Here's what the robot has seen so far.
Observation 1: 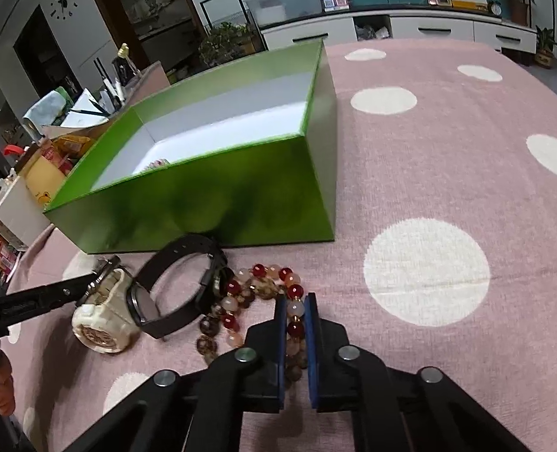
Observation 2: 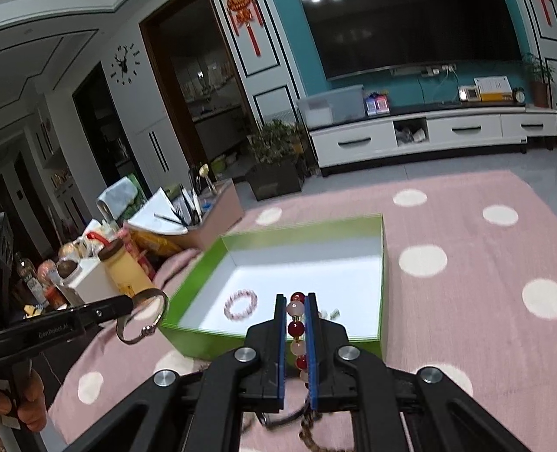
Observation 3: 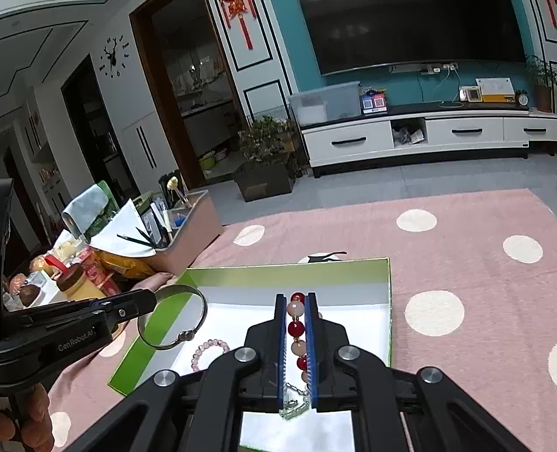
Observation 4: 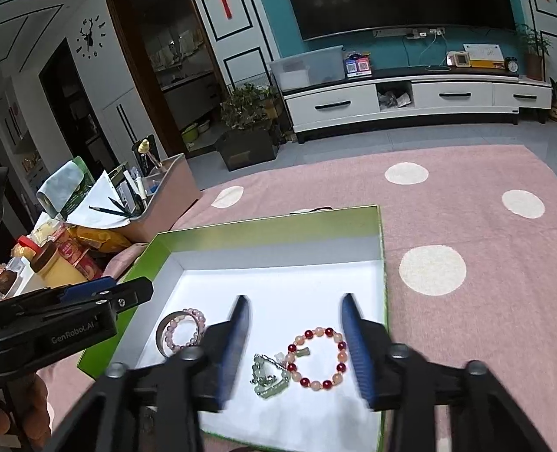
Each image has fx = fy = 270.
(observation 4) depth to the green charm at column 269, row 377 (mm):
203
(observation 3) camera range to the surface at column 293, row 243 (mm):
479
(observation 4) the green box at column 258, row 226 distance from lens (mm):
280
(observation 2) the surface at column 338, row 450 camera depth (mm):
167
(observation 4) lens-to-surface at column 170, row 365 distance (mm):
71
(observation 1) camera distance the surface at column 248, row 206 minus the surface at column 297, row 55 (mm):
-102
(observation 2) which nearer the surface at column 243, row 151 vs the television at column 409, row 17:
television at column 409, row 17
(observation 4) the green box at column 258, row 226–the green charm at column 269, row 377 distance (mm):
151
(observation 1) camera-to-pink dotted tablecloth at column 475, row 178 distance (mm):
151
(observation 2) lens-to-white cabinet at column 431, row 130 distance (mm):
1538
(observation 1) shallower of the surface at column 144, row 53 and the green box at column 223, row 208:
green box at column 223, row 208
